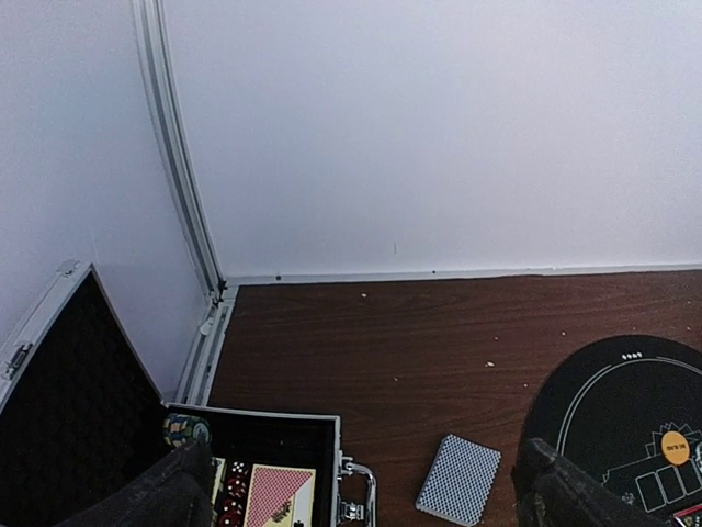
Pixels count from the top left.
To bring the tool in line with the case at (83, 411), nudge it left.
To be level with the case, the gripper must still advance 10.3 cm.
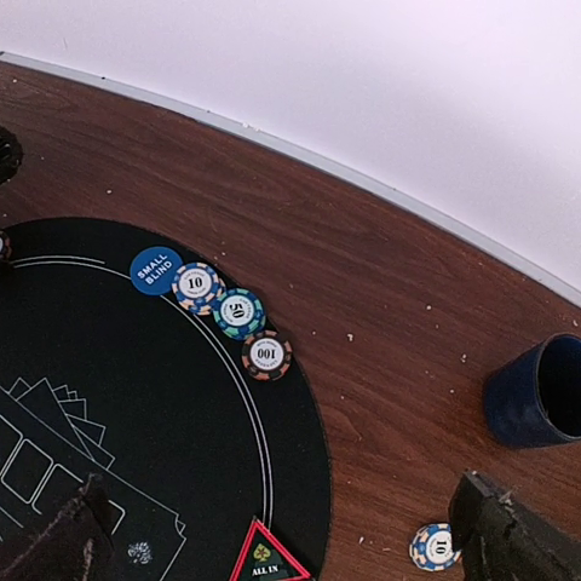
To bring the tool in line with the blue button at (154, 266), nudge it left.
To be level with the blue button at (154, 266), the gripper must still advance 27.0 cm.
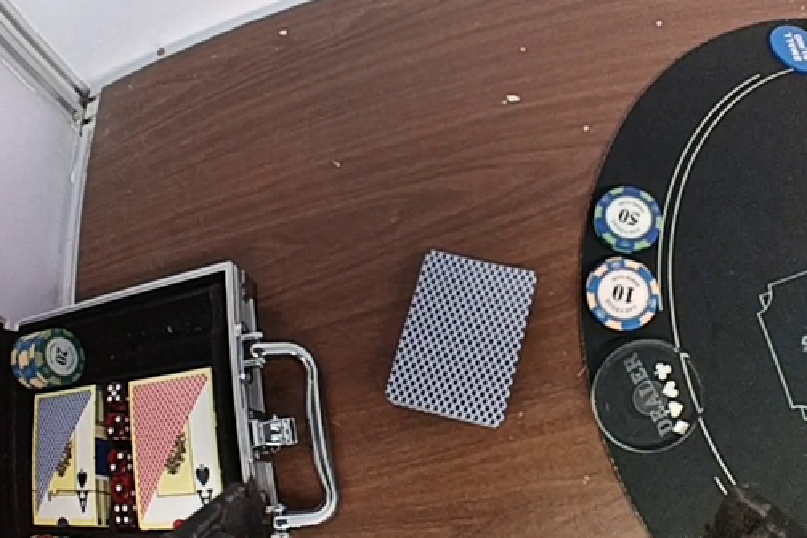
To bring the tool in line with the blue button at (794, 44), nudge it right.
To be level with the blue button at (794, 44), the gripper must still advance 33.0 cm.
